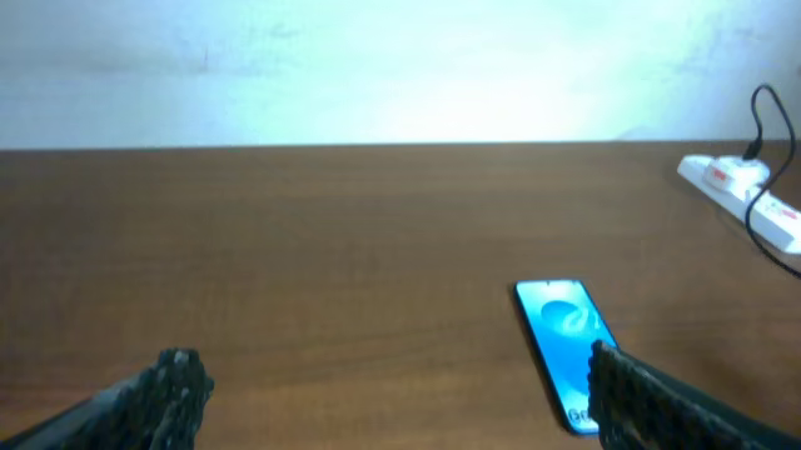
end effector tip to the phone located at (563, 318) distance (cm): 34.4
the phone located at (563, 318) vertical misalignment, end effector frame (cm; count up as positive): -18.2
